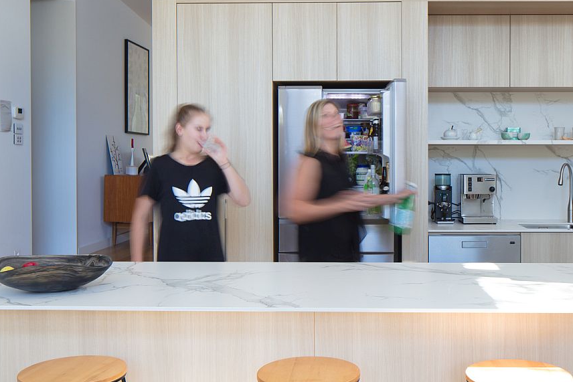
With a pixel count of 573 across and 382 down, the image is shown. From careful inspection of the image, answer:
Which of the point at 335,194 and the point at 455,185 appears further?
the point at 455,185

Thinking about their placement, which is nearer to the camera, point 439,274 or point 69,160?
point 439,274

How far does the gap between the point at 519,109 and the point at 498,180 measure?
57 cm

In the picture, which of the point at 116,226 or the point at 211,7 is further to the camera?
the point at 116,226

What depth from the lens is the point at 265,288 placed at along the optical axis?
2.06 m

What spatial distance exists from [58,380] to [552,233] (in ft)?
10.5

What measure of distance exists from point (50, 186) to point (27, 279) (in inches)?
150

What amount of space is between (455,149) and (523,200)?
0.66m

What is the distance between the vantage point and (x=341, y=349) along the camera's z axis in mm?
2011

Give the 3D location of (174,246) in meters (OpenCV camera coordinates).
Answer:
(-0.49, 0.24, 2.75)

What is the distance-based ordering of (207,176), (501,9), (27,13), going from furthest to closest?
(27,13) → (501,9) → (207,176)

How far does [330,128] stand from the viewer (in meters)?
2.72

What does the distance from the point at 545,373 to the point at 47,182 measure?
492cm

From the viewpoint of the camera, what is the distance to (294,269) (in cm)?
240

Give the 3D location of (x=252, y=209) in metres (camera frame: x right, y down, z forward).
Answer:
(-0.21, 0.12, 3.95)

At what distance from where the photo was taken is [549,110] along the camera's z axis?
4.44 m

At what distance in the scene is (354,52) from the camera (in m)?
3.88

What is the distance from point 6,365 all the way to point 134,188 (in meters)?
4.19

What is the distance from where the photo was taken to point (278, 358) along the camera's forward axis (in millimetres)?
2047

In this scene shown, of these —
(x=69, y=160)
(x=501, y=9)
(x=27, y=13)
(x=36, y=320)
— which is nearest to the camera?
(x=36, y=320)

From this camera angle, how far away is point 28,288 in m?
2.05

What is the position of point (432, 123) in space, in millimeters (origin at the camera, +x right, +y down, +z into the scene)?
(1124, -522, 4550)

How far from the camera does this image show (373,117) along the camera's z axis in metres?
3.79
